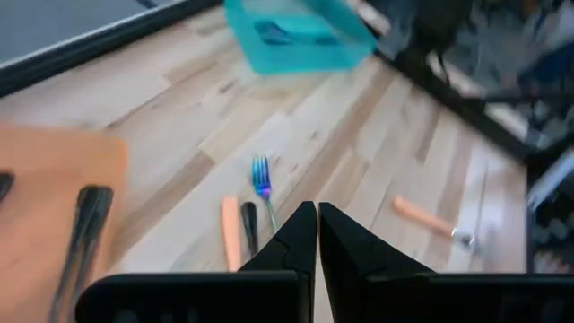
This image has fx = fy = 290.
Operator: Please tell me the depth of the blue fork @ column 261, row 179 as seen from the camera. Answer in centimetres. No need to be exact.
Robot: 39
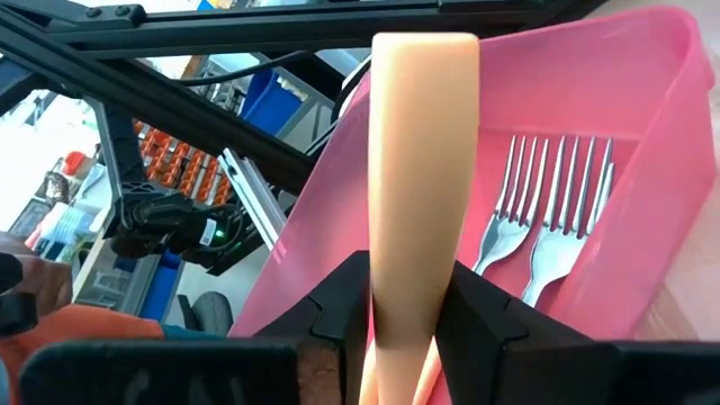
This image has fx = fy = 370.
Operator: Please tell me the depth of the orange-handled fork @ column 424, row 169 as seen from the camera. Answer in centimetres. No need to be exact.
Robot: 7
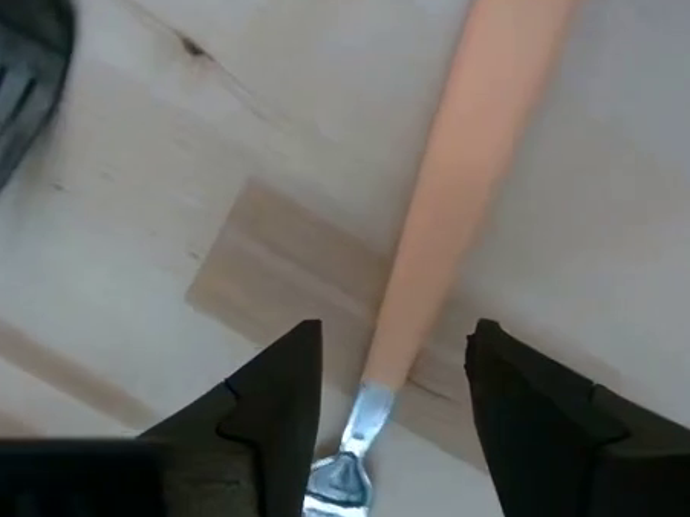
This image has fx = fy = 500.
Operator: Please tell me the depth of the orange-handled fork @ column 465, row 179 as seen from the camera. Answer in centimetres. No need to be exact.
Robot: 11
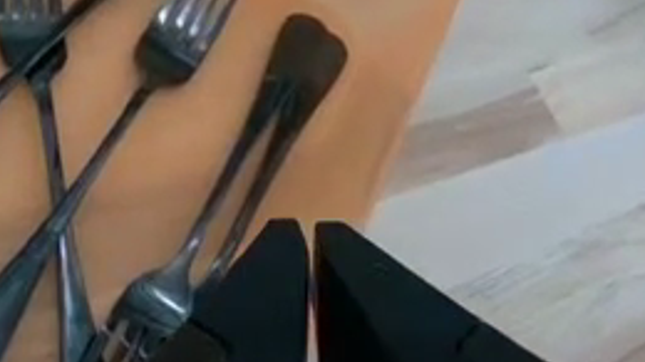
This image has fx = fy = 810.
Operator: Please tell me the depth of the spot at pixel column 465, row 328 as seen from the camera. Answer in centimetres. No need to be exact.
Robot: 8
